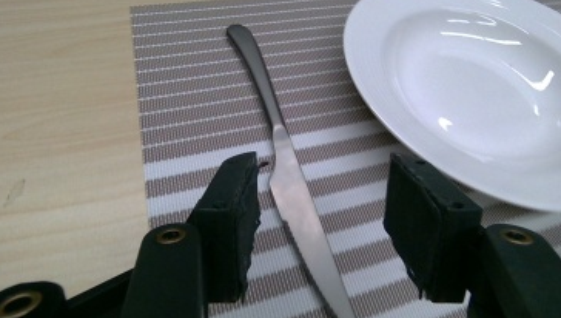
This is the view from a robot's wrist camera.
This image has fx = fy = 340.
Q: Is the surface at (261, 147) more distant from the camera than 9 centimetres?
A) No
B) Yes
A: B
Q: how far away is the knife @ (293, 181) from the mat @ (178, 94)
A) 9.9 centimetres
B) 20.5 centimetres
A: A
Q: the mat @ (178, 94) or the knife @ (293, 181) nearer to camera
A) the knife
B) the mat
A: A
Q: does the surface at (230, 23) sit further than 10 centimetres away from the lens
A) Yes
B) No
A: A
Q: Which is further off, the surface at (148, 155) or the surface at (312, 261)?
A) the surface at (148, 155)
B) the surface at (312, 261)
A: A
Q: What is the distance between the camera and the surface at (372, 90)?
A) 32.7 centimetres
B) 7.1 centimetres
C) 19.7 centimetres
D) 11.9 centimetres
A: C
